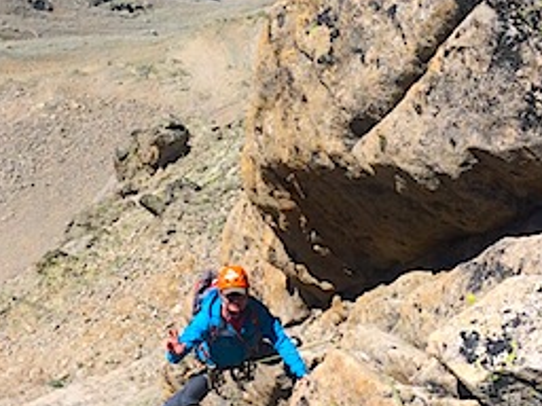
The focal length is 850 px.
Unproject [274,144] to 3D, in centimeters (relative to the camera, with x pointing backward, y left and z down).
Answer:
(-1561, -5, -107)

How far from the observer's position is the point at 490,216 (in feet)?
41.0

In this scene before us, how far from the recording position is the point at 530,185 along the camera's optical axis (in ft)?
38.4

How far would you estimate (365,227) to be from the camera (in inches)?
575

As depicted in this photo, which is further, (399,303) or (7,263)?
(7,263)

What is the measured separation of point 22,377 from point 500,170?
13.7 metres

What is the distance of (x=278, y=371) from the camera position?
12.4 meters

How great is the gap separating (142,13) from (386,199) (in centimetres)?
4576

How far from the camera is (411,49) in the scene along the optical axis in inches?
493

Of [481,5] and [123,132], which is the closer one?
[481,5]

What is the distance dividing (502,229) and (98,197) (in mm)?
23907

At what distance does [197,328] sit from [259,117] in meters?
5.08

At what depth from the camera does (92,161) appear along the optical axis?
37399 mm

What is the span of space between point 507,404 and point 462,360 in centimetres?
66

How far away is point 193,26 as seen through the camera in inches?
2066

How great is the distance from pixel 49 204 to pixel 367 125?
2413 cm

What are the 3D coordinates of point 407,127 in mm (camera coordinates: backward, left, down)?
(-12476, -1991, -1098)

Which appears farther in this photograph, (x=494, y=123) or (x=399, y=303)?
(x=399, y=303)

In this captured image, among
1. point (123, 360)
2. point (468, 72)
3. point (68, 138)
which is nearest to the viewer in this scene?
point (468, 72)

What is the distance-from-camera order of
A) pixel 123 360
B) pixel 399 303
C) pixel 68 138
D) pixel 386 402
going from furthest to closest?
pixel 68 138
pixel 123 360
pixel 399 303
pixel 386 402

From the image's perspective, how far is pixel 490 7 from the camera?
11629 millimetres

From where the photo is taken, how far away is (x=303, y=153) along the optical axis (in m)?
14.6

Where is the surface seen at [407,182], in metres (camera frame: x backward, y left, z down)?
(-12.76, -2.04, -0.30)
